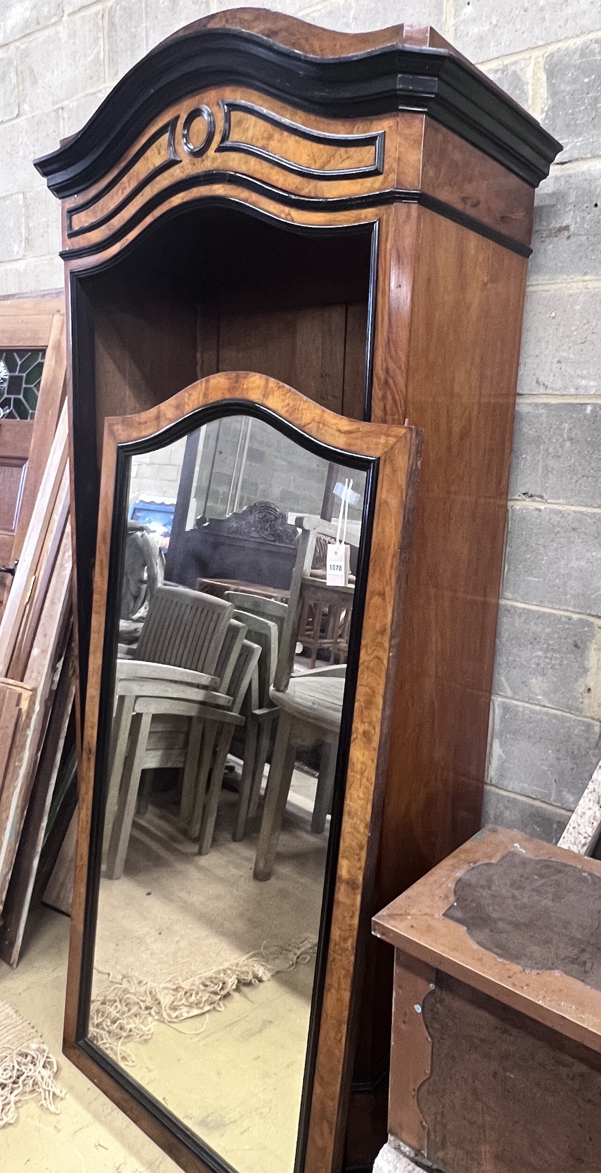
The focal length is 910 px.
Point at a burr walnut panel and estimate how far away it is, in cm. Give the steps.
Position in the image: (238, 163)
Opposite edges: (69, 202), (418, 131)
Apparent size = √((418 - 69)² + (202 - 131)²) = 356 px
Physical size ≈ 72.0 cm
Distance = focal length · physical size / apparent size = 910 · 72.0 / 356 = 184.0 cm
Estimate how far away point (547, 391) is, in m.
2.07
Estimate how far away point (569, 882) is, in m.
1.76
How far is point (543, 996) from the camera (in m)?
1.48
